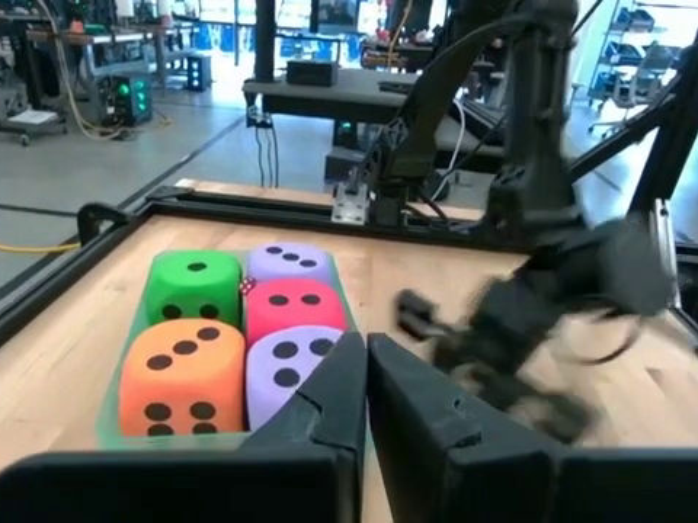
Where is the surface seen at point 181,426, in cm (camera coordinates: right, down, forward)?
(-10.8, 10.6, 29.4)

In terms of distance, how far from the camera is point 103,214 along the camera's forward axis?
65.0 cm

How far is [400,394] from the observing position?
0.08 meters

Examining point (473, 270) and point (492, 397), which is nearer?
point (492, 397)

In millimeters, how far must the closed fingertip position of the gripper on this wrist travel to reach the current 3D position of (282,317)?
269

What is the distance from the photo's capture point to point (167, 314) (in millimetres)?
403

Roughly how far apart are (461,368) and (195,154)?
12.469 ft

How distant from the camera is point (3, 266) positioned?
7.003 feet

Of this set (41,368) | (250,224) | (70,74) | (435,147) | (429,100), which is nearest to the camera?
(41,368)

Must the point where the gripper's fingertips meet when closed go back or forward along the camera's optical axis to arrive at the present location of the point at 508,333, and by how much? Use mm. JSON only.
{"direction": "forward", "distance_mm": 265}

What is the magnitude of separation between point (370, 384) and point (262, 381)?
0.730ft

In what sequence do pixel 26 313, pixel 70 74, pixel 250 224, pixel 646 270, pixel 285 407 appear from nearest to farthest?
1. pixel 285 407
2. pixel 646 270
3. pixel 26 313
4. pixel 250 224
5. pixel 70 74

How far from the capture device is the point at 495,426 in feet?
0.21

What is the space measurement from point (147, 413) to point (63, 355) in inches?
7.50

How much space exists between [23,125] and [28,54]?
26.15 inches

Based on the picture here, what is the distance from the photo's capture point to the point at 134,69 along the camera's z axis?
15.068ft

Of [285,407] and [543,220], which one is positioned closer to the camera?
[285,407]

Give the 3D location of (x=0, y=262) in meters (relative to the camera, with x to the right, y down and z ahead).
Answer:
(-1.684, 0.003, 2.158)

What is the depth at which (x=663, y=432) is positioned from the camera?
0.42m

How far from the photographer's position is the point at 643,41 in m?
4.58

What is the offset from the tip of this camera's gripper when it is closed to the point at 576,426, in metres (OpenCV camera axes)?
(0.164, 0.101, 0.244)

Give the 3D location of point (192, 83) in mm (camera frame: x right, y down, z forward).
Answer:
(-1817, -2067, 5366)

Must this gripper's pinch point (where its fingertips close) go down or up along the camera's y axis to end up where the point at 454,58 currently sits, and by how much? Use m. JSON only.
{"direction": "up", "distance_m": 0.246}

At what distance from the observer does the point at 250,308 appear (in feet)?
1.25

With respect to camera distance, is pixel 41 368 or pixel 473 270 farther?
pixel 473 270

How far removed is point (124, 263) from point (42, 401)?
0.24 metres

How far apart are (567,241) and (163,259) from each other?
36.2cm
